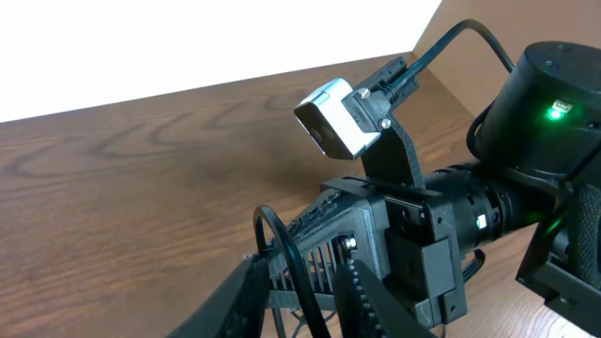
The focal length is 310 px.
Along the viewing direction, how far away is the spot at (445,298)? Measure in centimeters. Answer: The spot at (445,298) sits about 14.3 centimeters away.
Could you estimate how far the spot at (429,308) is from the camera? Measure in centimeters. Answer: 14.4 centimeters from the camera.
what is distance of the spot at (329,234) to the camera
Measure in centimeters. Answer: Roughly 15.6 centimeters.
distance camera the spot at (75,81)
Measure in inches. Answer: 19.7 inches or so.
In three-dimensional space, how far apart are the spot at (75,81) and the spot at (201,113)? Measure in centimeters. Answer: They're about 20.8 centimeters apart.
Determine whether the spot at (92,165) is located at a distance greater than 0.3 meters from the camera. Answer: Yes
